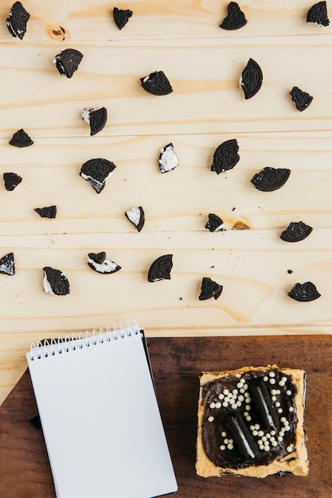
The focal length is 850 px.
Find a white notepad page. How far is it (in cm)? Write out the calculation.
Position in the image: (101, 418)
Edges: (76, 340), (128, 497)
Apparent size = √((128 - 76)² + (497 - 340)²) = 165 px
Actual size ≈ 15.4 cm
Distance from the camera = focal length × actual size / apparent size = 850 × 15.4 / 165 = 79.3 cm
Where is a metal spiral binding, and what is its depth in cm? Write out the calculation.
Position in the image: (80, 340)
Edges: (29, 353), (138, 328)
Apparent size = √((138 - 29)² + (353 - 328)²) = 112 px
Actual size ≈ 10.5 cm
Distance from the camera = focal length × actual size / apparent size = 850 × 10.5 / 112 = 79.7 cm
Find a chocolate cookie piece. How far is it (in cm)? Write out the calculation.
Position in the image: (251, 79)
Edges: (248, 98), (253, 60)
Apparent size = √((253 - 248)² + (98 - 60)²) = 38 px
Actual size ≈ 3.6 cm
Distance from the camera = focal length × actual size / apparent size = 850 × 3.6 / 38 = 80.5 cm
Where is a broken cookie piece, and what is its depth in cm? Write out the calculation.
Position in the image: (97, 173)
Edges: (87, 180), (111, 161)
Apparent size = √((111 - 87)² + (180 - 161)²) = 31 px
Actual size ≈ 2.9 cm
Distance from the camera = focal length × actual size / apparent size = 850 × 2.9 / 31 = 79.5 cm
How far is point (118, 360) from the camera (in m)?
0.80
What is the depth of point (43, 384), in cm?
79.3
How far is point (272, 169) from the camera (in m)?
0.80
